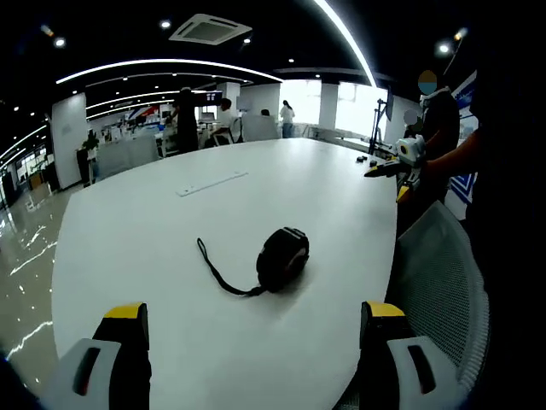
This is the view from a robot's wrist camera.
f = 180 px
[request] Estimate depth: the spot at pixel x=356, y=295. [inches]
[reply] 9.9 in.
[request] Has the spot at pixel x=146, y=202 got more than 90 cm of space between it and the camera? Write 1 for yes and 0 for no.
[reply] 0
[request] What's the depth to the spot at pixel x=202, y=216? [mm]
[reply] 430 mm.
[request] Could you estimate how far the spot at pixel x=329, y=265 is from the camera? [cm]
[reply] 31.1 cm.
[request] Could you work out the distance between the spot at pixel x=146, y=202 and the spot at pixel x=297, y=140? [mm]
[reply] 1616 mm.
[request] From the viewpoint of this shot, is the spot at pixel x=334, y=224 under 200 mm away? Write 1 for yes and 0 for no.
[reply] 0
